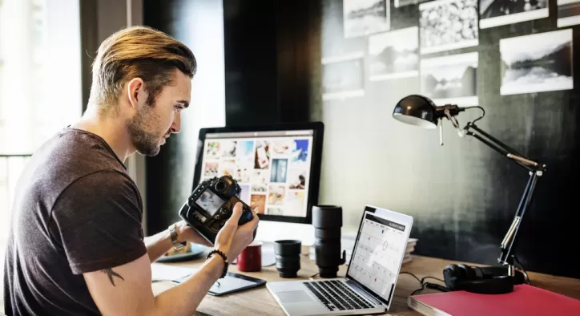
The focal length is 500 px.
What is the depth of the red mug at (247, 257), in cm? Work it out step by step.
Endpoints: (252, 242), (252, 272)
True size: about 8.8 cm
Apparent size = 272 - 242 = 30 px
Distance from the camera = focal length * true size / apparent size = 500 * 8.8 / 30 = 146.7 cm
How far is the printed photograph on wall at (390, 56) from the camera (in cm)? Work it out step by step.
Endpoints: (393, 30), (393, 79)
True size: about 16.6 cm
Apparent size = 79 - 30 = 49 px
Distance from the camera = focal length * true size / apparent size = 500 * 16.6 / 49 = 169.4 cm
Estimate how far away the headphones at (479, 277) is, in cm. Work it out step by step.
Endpoints: (443, 277), (524, 280)
True size: about 19.1 cm
Apparent size = sqrt((524 - 443)^2 + (280 - 277)^2) = 81 px
Distance from the camera = focal length * true size / apparent size = 500 * 19.1 / 81 = 117.9 cm
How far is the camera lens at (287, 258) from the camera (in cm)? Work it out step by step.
Endpoints: (287, 239), (287, 278)
True size: about 10.9 cm
Apparent size = 278 - 239 = 39 px
Distance from the camera = focal length * true size / apparent size = 500 * 10.9 / 39 = 139.7 cm
